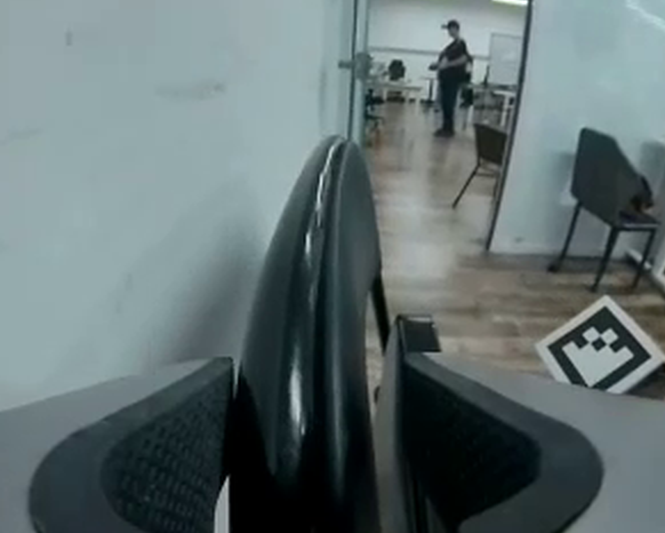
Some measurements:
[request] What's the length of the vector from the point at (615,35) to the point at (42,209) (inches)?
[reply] around 91.7 inches
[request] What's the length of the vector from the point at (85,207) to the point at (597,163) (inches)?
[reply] around 79.1 inches
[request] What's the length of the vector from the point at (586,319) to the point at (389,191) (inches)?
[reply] around 105.4 inches
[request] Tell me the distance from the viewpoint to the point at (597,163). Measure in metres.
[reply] around 1.456 metres
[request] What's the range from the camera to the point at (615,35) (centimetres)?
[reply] around 129.4 centimetres
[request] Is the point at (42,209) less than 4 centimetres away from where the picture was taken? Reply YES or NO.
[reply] NO
